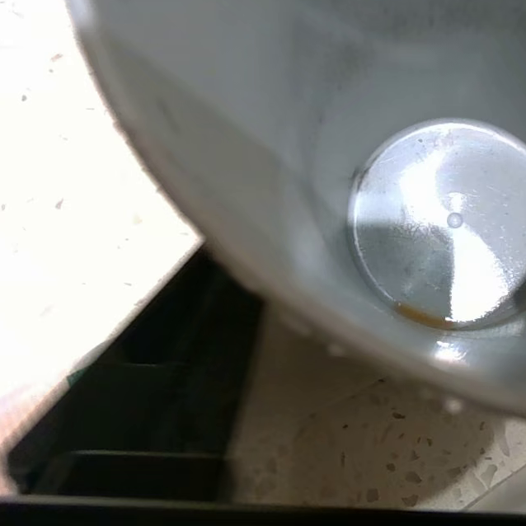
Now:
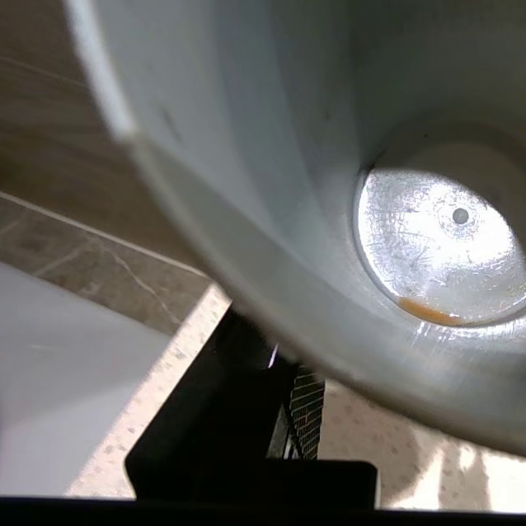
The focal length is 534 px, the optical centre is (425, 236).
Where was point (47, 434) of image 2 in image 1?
out of view
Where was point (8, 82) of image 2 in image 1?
out of view
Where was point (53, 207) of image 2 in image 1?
out of view
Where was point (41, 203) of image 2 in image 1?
out of view
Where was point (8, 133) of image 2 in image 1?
out of view
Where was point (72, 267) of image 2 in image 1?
out of view
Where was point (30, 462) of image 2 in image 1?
out of view
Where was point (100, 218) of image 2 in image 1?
out of view
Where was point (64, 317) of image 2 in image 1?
out of view
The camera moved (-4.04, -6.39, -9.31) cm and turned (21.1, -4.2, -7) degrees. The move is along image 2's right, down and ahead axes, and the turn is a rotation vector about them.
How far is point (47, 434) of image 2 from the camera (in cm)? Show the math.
In image 1: out of view, so can't triangulate
Estimated depth ≈ 46.2 cm
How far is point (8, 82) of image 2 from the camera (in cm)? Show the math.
In image 1: out of view, so can't triangulate
Estimated depth ≈ 40.3 cm
